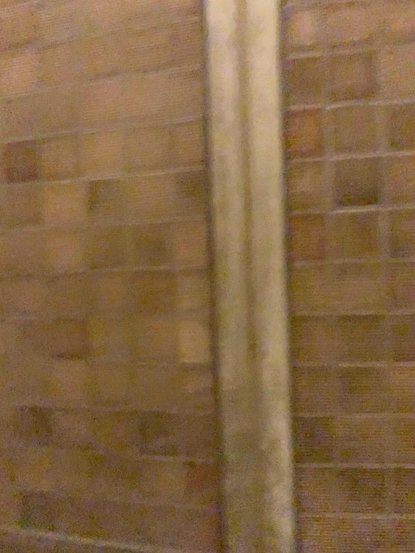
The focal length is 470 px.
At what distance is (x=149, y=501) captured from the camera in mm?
2520

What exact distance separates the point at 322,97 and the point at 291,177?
409mm

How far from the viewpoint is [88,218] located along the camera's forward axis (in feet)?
8.38

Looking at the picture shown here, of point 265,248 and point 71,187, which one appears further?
point 71,187

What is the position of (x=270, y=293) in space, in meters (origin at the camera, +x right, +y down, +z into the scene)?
(0.31, 0.09, 2.31)

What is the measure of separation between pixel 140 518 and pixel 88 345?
38.6 inches

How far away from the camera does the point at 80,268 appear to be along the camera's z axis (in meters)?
2.58

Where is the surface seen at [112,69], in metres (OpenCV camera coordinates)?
(-0.51, -1.10, 2.49)

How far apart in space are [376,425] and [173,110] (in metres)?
1.89

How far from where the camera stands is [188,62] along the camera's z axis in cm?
238

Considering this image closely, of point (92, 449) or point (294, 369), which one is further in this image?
point (92, 449)

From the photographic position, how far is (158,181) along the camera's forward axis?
244cm

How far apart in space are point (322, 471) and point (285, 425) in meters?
0.29

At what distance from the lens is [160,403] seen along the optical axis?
8.14 ft

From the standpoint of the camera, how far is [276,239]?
2.30 m

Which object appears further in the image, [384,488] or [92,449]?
[92,449]

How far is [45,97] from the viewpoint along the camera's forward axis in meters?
2.60

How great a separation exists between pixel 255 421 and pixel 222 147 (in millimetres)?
1389

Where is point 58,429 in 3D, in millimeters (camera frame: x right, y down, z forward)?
(-853, 882, 2650)

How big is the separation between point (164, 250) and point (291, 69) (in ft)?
3.61

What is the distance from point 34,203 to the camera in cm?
264
